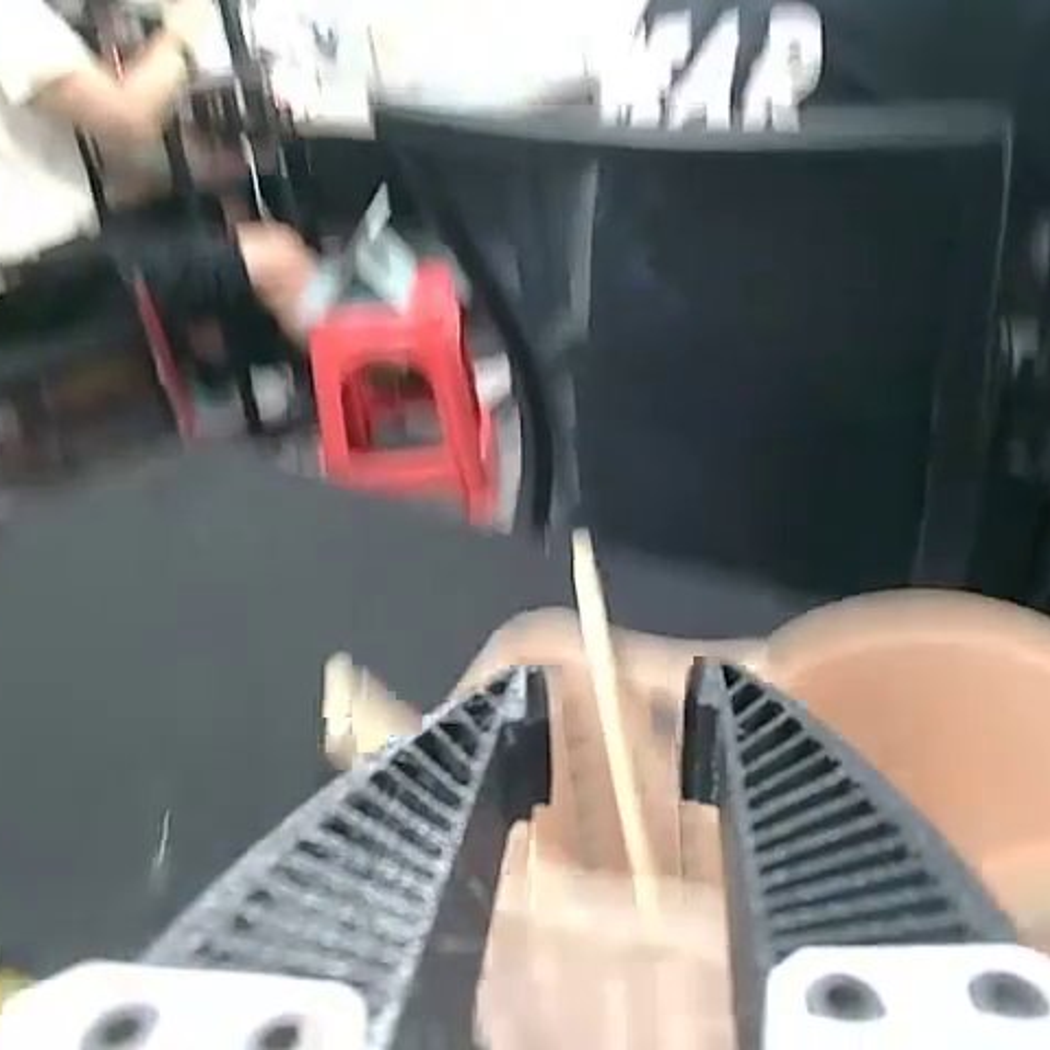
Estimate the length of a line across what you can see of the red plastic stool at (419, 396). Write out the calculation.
Real span ≈ 27.3 cm
Edges: (317, 407), (476, 390)
Span in pixels = √((476 − 317)² + (407 − 390)²) = 160 px
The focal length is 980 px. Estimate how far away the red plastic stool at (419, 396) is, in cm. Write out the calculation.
Distance from the camera = focal length × real span ÷ span in pixels = 980 × 27.3 ÷ 160 = 167.2 cm
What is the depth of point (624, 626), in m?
0.476
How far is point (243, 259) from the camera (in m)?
1.710
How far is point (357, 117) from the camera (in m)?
1.986
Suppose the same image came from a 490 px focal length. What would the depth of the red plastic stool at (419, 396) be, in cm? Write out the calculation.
Distance from the camera = focal length × real span ÷ span in pixels = 490 × 27.3 ÷ 160 = 83.6 cm
